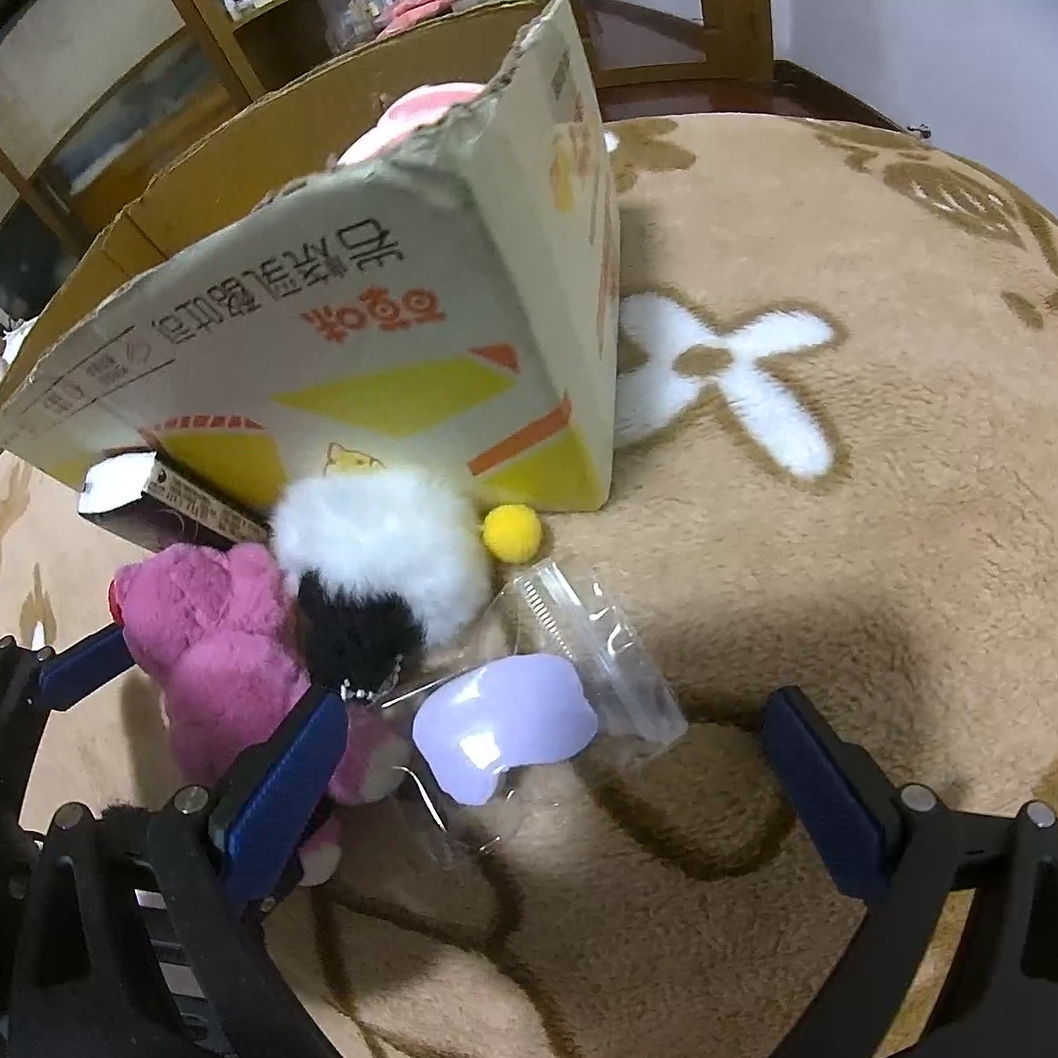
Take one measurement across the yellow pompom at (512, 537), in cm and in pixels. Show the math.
True span ≈ 1.5 cm
Edge pixels: (512, 505), (512, 563)
Apparent span = 563 − 505 = 58 px
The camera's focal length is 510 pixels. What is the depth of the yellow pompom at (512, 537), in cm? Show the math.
Distance = focal length × true span / apparent span = 510 × 1.5 / 58 = 13.2 cm
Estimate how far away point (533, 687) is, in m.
0.114
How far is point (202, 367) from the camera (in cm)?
8.2
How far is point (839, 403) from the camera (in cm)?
13.1
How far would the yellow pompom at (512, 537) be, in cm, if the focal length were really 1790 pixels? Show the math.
Distance = focal length × true span / apparent span = 1790 × 1.5 / 58 = 46.3 cm
